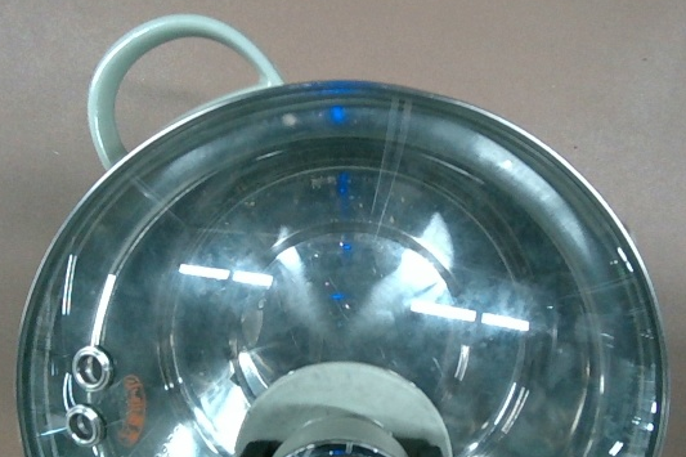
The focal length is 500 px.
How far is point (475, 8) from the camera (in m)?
0.279
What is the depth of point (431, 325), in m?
0.213
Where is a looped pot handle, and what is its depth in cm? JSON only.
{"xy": [162, 30], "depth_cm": 16.6}
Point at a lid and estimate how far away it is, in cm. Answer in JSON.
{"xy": [384, 227], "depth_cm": 20.4}
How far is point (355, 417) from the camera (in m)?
0.142
